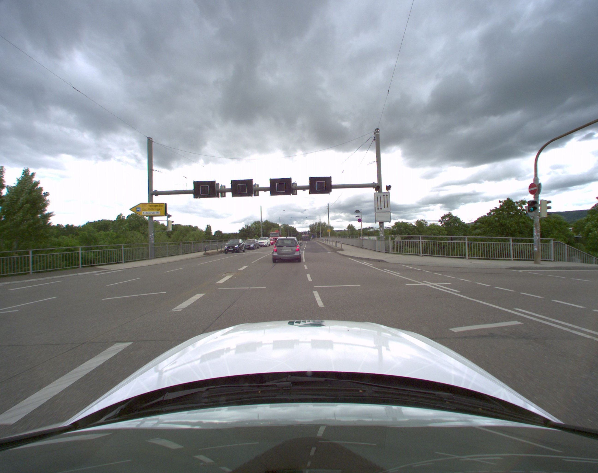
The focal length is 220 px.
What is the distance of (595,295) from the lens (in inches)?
222

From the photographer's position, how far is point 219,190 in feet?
61.5

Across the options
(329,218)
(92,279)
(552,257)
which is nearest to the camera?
(92,279)

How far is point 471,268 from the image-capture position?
35.0ft

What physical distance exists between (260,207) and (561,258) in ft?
195

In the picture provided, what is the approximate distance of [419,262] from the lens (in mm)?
12240

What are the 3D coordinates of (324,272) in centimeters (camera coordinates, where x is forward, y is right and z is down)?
(984, 96, 162)

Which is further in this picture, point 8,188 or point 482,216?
point 482,216

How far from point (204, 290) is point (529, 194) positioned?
16.0 m

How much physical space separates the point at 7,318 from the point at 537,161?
791 inches

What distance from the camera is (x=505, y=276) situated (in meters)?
8.57

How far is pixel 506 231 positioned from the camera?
18018mm

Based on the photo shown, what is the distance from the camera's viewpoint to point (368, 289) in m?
6.68

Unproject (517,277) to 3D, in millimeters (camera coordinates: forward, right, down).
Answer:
(8168, 7821, 1537)

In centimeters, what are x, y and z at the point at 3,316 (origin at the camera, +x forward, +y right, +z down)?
(512, -686, 183)

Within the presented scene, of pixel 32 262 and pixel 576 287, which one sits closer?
pixel 576 287

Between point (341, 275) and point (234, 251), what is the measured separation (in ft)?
59.9

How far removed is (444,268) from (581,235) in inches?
881

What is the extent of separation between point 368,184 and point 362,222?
18.7 feet

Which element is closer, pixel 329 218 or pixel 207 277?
pixel 207 277

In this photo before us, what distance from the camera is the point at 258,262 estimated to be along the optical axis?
1418 cm

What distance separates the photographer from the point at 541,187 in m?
11.1

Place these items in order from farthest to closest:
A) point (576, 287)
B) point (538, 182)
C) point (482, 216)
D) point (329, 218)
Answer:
point (329, 218) → point (482, 216) → point (538, 182) → point (576, 287)
